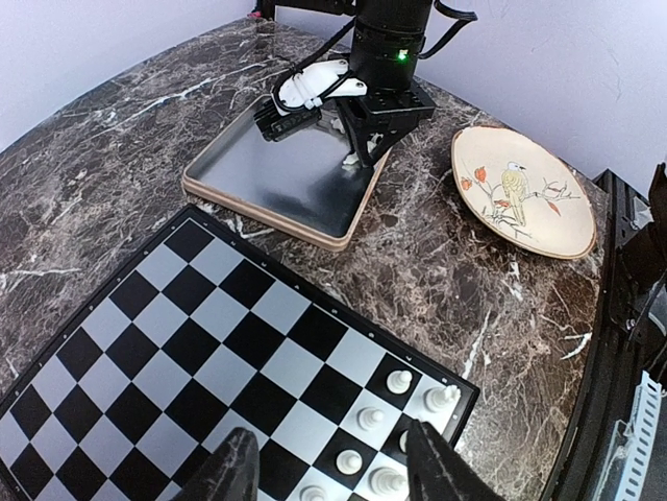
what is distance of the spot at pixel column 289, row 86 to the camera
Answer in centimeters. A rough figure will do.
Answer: 27
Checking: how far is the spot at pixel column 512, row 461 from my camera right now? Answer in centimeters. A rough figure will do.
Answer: 22
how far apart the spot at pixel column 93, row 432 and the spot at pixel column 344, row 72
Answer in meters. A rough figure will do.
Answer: 0.33
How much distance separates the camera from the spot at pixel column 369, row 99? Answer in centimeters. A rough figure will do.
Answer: 27
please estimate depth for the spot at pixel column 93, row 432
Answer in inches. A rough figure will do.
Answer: 7
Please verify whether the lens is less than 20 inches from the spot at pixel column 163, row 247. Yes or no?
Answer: Yes
